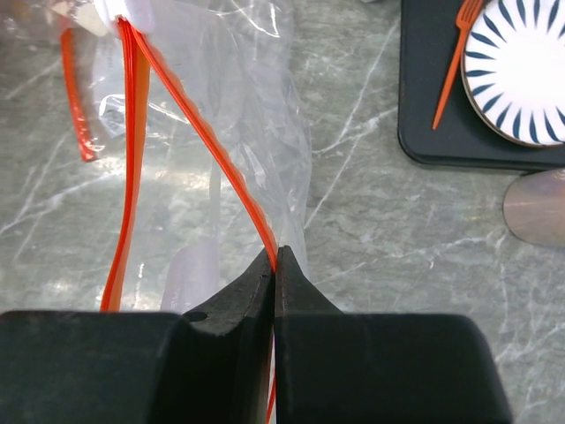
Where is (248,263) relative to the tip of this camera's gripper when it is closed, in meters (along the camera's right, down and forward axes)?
(-0.042, 0.045, 0.260)

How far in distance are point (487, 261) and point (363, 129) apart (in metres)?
0.225

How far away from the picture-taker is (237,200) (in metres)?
0.411

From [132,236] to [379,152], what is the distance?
12.16 inches

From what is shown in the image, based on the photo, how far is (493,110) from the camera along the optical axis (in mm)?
423

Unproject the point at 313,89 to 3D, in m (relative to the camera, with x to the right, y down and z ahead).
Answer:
(0.030, -0.146, 0.421)

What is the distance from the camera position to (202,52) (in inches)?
16.19

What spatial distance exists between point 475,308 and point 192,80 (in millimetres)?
441

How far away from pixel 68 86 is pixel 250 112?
0.211 meters

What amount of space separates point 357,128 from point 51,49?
1.222 ft

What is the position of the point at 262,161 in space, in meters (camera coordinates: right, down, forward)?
(-0.031, -0.058, 0.410)

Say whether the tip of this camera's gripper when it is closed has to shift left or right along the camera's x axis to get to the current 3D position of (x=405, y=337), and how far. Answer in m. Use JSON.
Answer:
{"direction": "right", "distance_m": 0.016}

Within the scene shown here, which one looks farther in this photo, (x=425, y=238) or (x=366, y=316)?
(x=425, y=238)

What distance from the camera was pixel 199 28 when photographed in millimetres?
410

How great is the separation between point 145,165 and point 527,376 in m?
0.533

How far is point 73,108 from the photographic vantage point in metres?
0.397

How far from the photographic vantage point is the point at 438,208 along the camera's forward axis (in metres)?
0.426

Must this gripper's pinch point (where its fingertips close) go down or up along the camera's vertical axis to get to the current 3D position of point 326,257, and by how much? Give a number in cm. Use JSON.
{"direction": "down", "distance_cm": 3.8}

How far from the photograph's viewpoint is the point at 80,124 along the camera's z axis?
39.9 centimetres

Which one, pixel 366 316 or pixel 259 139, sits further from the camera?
pixel 259 139

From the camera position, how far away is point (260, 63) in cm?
41.8

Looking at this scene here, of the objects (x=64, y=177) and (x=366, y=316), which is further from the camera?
(x=64, y=177)

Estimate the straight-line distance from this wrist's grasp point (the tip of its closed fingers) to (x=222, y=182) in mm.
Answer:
277

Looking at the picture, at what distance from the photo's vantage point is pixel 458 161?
418mm

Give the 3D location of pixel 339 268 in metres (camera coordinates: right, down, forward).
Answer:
(0.060, 0.070, 0.416)
